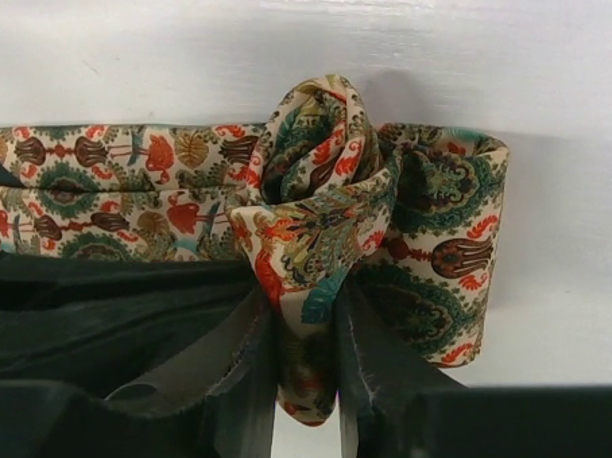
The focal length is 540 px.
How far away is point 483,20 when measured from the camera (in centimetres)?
13.7

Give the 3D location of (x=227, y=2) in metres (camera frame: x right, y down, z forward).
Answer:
(-0.025, -0.071, 0.167)

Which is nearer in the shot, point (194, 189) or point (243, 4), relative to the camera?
point (243, 4)

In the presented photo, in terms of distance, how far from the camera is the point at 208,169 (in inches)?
7.36

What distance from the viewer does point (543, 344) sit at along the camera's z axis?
0.166 m

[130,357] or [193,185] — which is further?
[193,185]

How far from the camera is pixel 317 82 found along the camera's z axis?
129mm

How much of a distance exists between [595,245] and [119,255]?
6.75 inches

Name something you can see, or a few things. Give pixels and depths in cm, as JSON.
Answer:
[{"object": "smooth white table", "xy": [568, 28], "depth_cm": 12.9}]

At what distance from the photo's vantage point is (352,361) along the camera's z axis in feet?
0.289

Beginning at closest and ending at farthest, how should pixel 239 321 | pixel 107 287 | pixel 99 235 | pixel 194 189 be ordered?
pixel 239 321, pixel 107 287, pixel 194 189, pixel 99 235

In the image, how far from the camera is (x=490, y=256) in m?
0.139

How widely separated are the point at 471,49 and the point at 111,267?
119mm

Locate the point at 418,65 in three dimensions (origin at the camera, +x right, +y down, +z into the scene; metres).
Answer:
(0.032, -0.046, 0.149)

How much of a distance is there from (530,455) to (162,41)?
0.182 meters

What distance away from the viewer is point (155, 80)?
0.190 metres

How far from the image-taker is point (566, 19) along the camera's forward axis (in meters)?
0.129

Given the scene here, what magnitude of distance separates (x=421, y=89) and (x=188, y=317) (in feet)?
0.301
